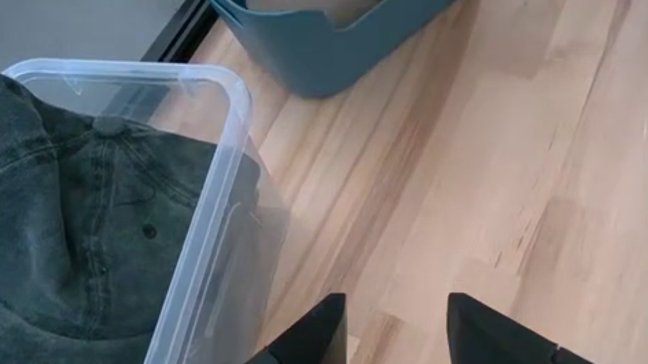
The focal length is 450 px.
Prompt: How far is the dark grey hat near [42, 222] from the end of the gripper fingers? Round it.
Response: 20 cm.

